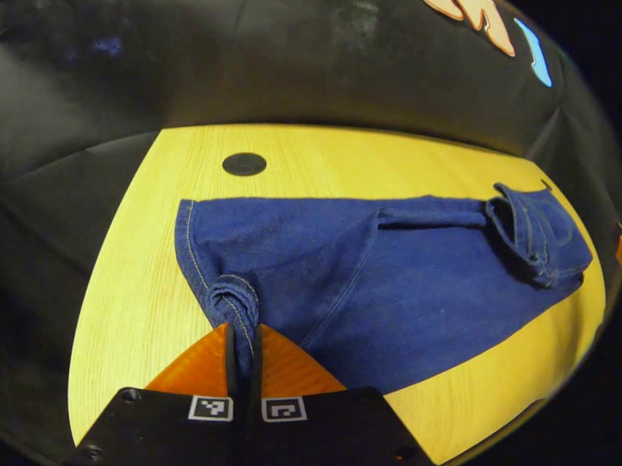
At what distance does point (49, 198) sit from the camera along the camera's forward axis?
0.299 meters

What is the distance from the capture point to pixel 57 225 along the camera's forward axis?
0.320m

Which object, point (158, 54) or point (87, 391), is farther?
point (158, 54)

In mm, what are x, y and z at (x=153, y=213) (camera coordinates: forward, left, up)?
(227, 162, 24)

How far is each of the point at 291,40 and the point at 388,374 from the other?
1.393ft

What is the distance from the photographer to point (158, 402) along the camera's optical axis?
52mm

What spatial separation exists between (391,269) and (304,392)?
15.2 centimetres

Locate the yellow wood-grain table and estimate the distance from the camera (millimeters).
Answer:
(121, 310), 149 millimeters

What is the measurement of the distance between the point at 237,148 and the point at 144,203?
164mm

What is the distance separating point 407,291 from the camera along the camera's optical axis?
195 mm

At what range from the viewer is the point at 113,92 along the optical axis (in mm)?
237

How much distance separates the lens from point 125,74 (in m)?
0.222

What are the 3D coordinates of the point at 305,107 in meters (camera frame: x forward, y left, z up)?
(0.368, -0.002, 0.229)

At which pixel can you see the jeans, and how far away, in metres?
(377, 276), 0.200 metres

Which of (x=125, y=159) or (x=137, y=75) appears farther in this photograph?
(x=125, y=159)

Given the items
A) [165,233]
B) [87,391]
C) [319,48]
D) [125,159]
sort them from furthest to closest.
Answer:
[125,159], [319,48], [165,233], [87,391]

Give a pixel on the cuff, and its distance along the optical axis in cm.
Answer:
(233, 304), 14.9 cm

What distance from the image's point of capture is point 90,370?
0.106 metres

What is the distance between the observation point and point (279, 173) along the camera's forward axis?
309 mm

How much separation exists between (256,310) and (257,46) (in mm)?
359
